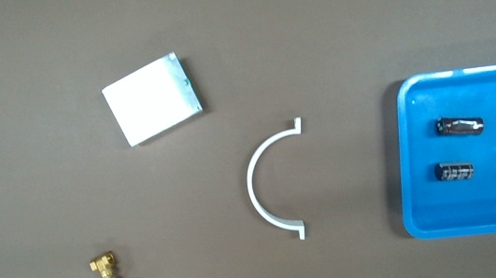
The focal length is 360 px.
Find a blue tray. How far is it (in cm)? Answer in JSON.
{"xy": [485, 203], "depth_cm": 60.2}
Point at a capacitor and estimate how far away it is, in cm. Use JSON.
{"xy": [446, 171], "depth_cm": 57.3}
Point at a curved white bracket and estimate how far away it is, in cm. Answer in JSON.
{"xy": [294, 225], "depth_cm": 59.9}
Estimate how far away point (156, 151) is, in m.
0.616
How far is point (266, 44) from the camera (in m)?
0.584
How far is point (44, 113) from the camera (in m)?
0.615
